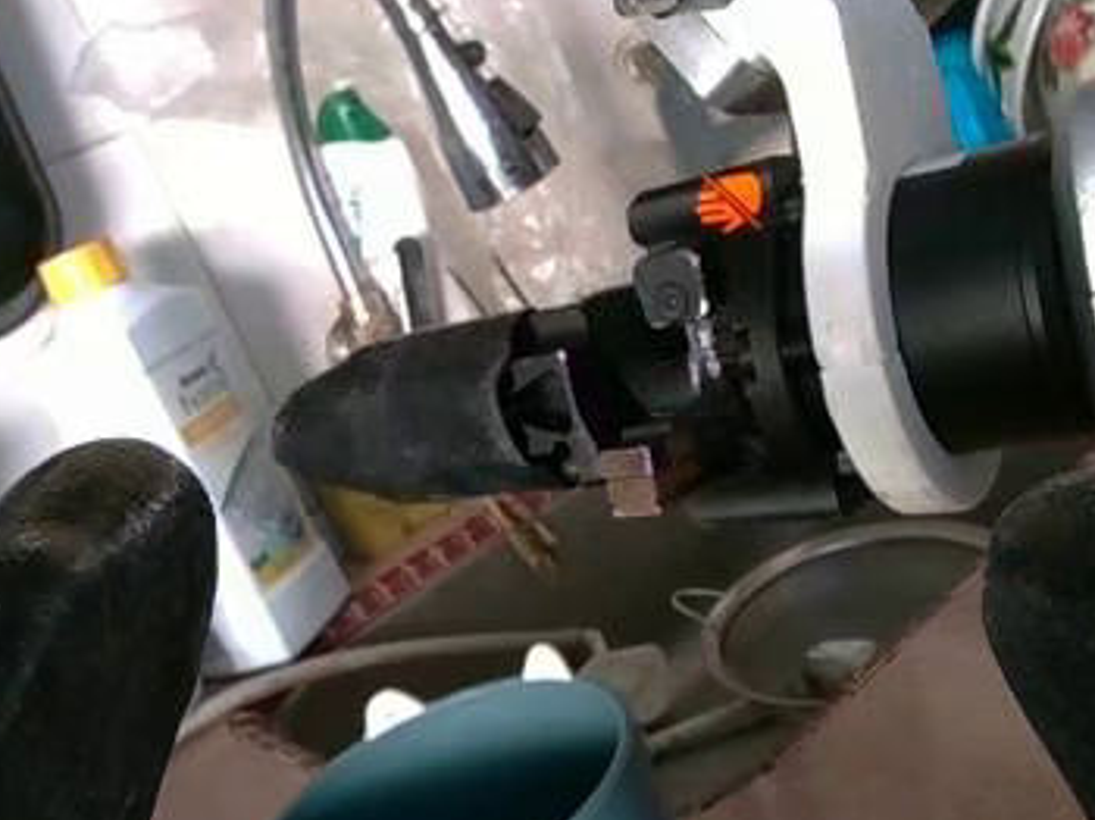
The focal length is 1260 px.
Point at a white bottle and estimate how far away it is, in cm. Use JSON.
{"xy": [148, 361], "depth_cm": 59.2}
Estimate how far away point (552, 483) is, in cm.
21.6
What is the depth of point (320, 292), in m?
0.749
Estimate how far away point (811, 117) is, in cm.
19.1
